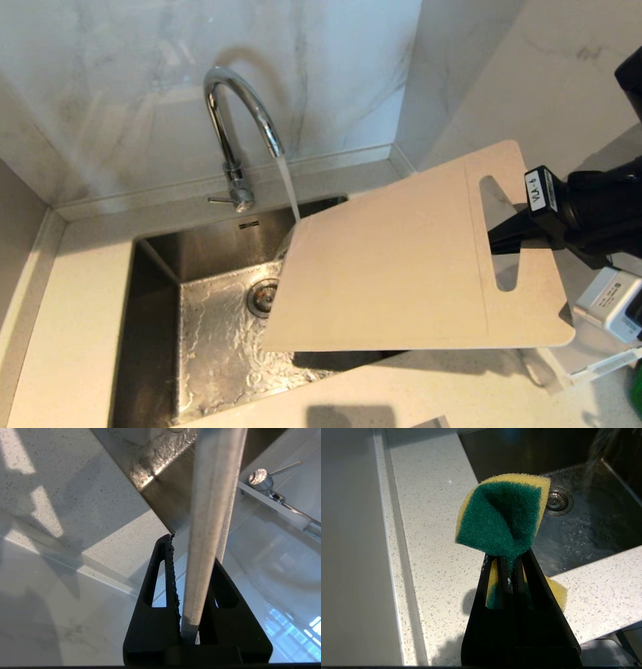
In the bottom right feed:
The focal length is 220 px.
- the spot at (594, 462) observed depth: 0.738 m
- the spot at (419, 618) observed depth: 0.298 m
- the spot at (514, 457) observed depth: 0.640 m
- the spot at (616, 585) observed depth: 0.307 m
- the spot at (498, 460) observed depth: 0.632 m
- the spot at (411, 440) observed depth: 0.468 m
